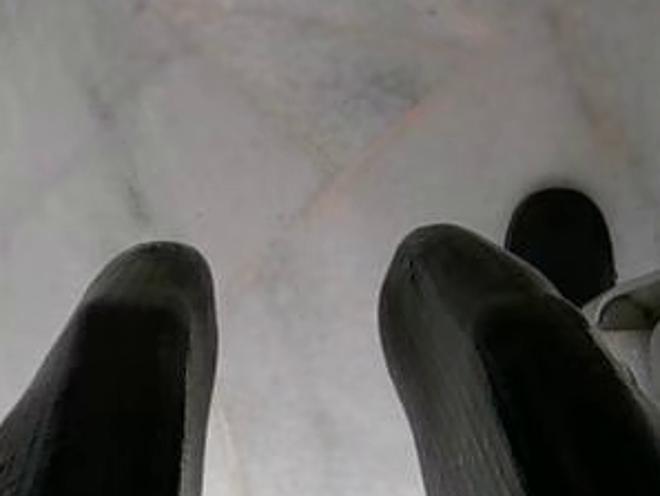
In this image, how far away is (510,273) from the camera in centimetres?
8.4

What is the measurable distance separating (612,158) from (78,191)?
0.395 metres

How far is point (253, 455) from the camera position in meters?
0.694

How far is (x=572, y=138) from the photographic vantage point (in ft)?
2.119

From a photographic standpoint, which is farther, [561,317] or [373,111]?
[373,111]

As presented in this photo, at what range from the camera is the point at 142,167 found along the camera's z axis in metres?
0.688

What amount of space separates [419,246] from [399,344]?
11mm

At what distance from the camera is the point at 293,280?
0.677 metres

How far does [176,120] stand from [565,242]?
29.5 centimetres

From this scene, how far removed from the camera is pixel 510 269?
0.086 m

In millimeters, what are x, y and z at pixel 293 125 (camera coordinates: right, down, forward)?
(-28, -91, 668)

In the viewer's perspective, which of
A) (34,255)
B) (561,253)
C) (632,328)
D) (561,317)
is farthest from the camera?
(34,255)

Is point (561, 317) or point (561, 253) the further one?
point (561, 253)

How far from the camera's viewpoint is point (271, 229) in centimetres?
67.7

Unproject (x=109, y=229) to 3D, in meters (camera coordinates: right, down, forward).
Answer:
(-0.172, -0.015, 0.695)

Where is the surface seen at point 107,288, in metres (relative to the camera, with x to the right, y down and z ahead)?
(-0.020, 0.004, 0.081)

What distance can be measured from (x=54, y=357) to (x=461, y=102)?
0.601 metres

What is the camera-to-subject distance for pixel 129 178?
0.690 metres

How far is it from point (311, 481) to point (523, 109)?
1.029ft

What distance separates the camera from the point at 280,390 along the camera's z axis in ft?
2.252

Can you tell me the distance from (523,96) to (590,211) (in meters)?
0.092

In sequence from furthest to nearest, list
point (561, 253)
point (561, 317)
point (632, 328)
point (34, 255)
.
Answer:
point (34, 255) → point (561, 253) → point (632, 328) → point (561, 317)
